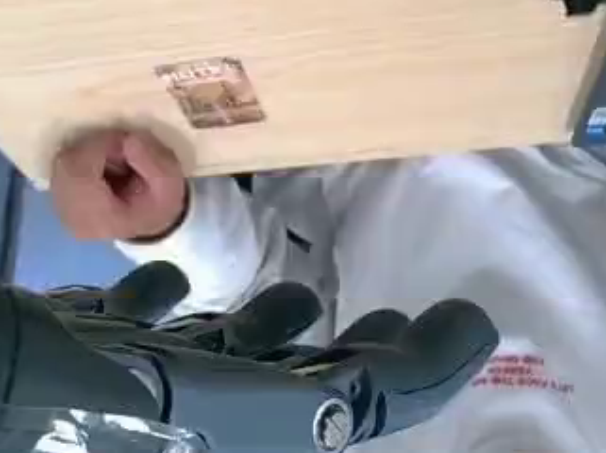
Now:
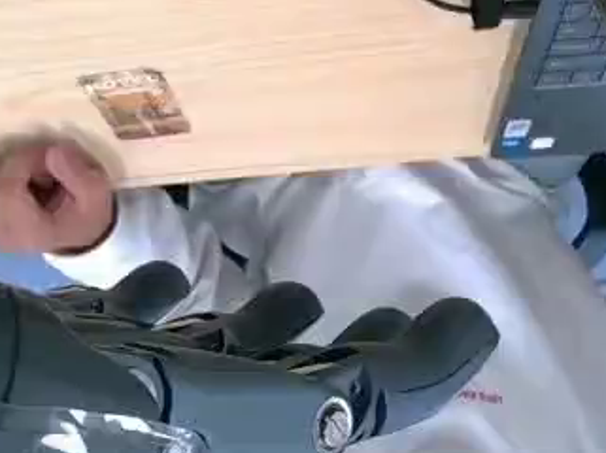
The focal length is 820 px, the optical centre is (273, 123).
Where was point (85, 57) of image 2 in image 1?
[170, 48]
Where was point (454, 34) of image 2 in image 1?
[545, 21]
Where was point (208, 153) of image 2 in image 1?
[282, 142]
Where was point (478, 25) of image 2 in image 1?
[570, 11]
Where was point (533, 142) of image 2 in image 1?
out of view
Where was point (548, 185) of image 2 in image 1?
out of view
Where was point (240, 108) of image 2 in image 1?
[318, 96]
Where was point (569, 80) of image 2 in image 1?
out of view
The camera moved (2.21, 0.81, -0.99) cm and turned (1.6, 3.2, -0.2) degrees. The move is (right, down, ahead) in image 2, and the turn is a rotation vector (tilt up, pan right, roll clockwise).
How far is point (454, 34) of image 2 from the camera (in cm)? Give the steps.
Match in image 1: (545, 21)
Lens distortion: small
With the camera's turn undone = (545, 21) rotated by (-1.6, -3.2, 0.2) degrees = (495, 47)
Shift in x = 495 - 454 = 41 px
Pixels from centre = 495 - 273 = 222 px
Depth = (focal length × move right - pixels from centre × move ahead) / shift = (820 × 2.21 - 222 × (-0.99)) / 41 = (1812.2 - (-219.78)) / 41 = 2031.98 / 41 = 49.6 cm
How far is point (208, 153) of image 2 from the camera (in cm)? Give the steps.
Match in image 1: (282, 142)
Lens distortion: small
With the camera's turn undone = (282, 142) rotated by (-1.6, -3.2, 0.2) degrees = (236, 165)
Shift in x = 236 - 208 = 28 px
Pixels from centre = 236 - 273 = -37 px
Depth = (focal length × move right - pixels from centre × move ahead) / shift = (820 × 2.21 - (-37) × (-0.99)) / 28 = (1812.2 - 36.63) / 28 = 1775.57 / 28 = 63.4 cm
